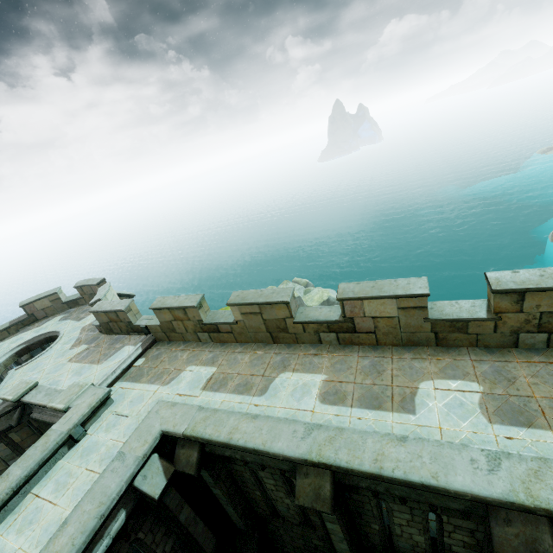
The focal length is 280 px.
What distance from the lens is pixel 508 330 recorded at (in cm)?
672

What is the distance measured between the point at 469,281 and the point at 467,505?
61.0 meters

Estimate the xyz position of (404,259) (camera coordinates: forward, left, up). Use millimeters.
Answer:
(60812, -28221, 3706)

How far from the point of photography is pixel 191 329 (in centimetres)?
1092

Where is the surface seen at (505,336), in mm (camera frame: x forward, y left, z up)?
(6824, -5641, -1482)

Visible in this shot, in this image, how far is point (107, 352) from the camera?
11.8 metres

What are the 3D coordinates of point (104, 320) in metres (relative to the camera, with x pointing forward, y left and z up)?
(12.73, 7.90, -2.01)

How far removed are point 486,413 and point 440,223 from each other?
70.1 metres

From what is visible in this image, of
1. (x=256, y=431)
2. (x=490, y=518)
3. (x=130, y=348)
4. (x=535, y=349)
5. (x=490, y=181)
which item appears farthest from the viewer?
(x=490, y=181)

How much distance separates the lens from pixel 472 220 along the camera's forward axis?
63.0m

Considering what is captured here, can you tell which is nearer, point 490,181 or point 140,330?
point 140,330

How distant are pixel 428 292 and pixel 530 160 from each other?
3777 inches

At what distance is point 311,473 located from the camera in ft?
18.0

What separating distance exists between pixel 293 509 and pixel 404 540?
2833 mm

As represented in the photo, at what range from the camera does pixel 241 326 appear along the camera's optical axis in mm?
9844

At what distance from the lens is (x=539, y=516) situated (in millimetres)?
4055

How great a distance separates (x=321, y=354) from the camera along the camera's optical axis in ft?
28.2

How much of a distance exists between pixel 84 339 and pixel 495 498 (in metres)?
16.0

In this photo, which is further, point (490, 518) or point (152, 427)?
point (152, 427)

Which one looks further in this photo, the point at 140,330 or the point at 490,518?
the point at 140,330

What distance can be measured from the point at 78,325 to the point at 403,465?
17.1 metres

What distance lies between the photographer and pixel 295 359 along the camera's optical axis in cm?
872

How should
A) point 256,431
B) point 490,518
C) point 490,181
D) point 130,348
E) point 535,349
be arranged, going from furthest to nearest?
point 490,181
point 130,348
point 535,349
point 256,431
point 490,518
